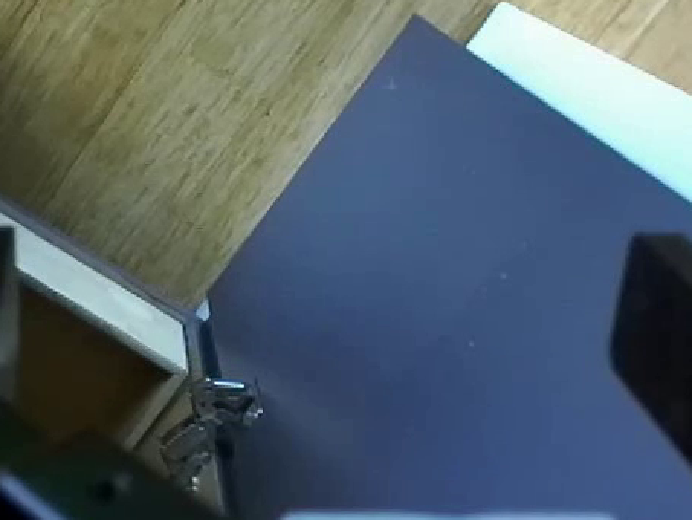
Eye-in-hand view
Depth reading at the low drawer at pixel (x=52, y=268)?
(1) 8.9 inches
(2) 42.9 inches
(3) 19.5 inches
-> (2) 42.9 inches
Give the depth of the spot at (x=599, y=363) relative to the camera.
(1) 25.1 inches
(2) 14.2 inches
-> (1) 25.1 inches
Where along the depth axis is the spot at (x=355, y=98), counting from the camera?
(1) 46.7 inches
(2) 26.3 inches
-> (1) 46.7 inches
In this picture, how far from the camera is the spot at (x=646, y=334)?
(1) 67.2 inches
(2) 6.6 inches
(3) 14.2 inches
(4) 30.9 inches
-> (2) 6.6 inches
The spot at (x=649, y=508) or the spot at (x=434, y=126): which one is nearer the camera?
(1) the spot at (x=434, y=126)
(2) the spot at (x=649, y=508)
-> (2) the spot at (x=649, y=508)
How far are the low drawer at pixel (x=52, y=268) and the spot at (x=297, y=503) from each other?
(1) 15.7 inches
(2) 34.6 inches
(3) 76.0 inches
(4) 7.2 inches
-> (1) 15.7 inches
